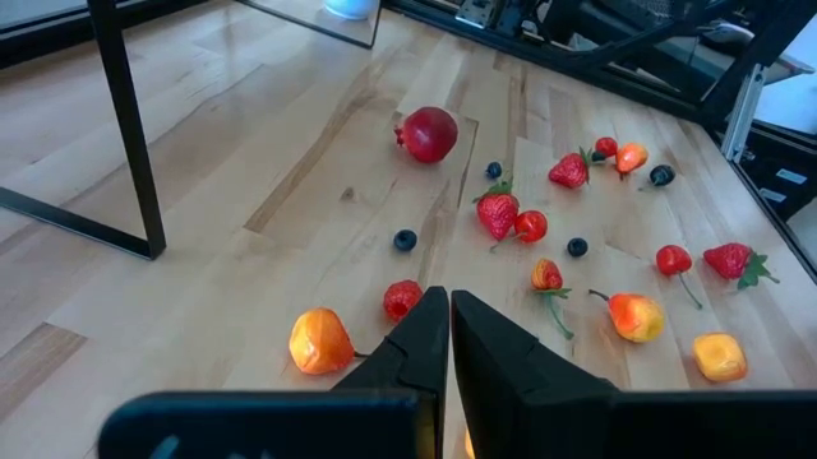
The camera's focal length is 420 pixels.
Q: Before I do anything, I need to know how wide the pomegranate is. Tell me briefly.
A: The pomegranate: about 49 millimetres.
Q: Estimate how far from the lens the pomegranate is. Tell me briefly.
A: I'd estimate 361 millimetres.
